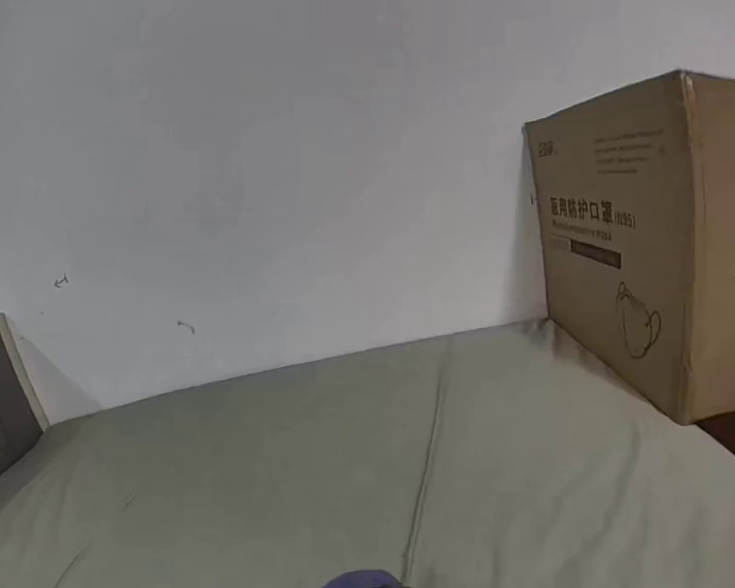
The scene depth at point [52, 333] is 1.13m.
Point [405, 375] lies at roughly 0.92m from the camera.
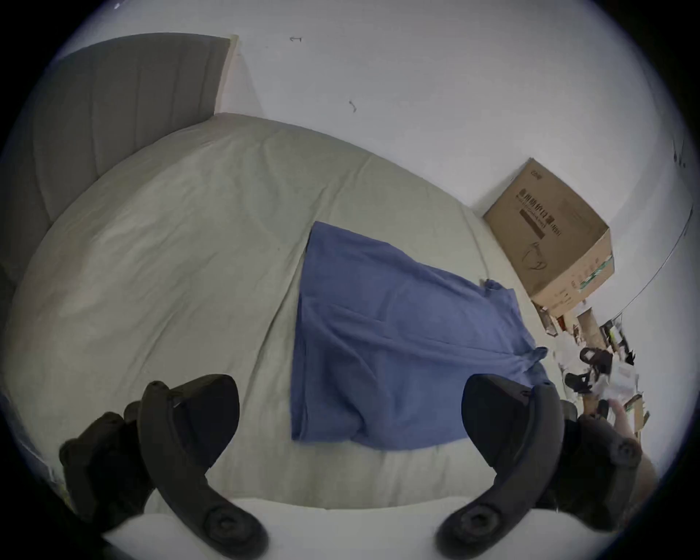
The scene depth at point [320, 183] is 0.45m.
Point [433, 208] lies at roughly 0.67m from the camera.
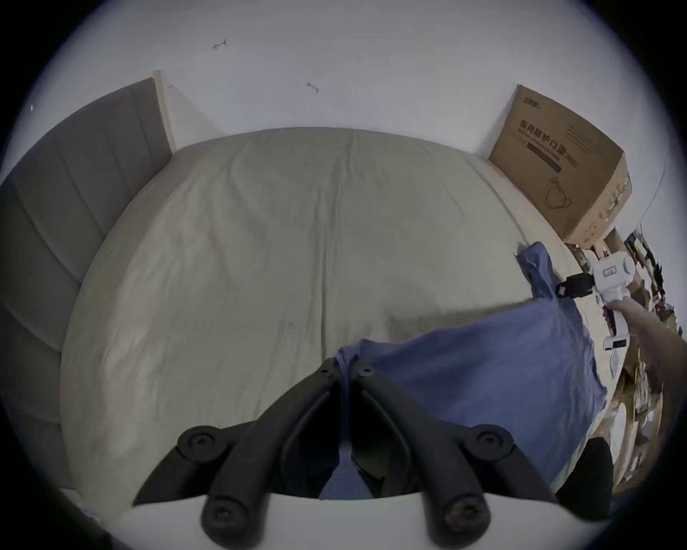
The scene depth at point [465, 258] is 0.31m.
Point [282, 270] lies at roughly 0.26m from the camera.
